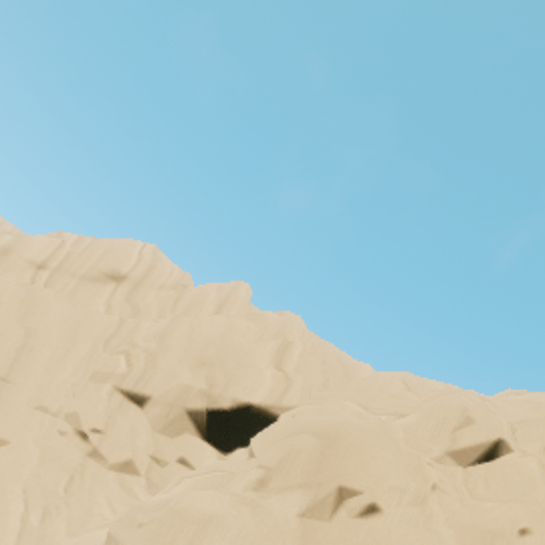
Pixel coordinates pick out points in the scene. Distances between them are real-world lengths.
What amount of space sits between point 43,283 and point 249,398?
43.9ft

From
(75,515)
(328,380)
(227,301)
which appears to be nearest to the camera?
(75,515)

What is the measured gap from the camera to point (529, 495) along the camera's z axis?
42.8ft

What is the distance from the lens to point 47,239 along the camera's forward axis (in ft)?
102

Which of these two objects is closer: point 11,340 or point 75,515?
point 75,515

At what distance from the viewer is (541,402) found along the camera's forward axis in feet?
61.0

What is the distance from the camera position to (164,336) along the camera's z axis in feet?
76.7

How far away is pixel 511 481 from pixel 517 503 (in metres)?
1.51

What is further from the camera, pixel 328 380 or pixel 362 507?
pixel 328 380

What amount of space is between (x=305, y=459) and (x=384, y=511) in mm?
2166

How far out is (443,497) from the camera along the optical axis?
1254 centimetres

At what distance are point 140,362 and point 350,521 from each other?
37.0 feet

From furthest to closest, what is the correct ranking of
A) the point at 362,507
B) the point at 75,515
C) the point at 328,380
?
the point at 328,380, the point at 75,515, the point at 362,507

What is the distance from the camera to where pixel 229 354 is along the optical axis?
2172 centimetres

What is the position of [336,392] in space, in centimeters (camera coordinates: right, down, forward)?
(202, 380, 1973)

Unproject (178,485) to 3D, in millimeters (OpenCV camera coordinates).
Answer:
(-2111, 4847, 14201)

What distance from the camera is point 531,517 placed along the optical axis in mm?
11714

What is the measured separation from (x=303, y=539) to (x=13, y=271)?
2182cm

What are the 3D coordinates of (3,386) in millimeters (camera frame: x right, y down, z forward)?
(-8047, 3586, 20017)

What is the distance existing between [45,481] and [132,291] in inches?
551

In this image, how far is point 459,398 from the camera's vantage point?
1642 cm

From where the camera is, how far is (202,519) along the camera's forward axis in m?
11.8
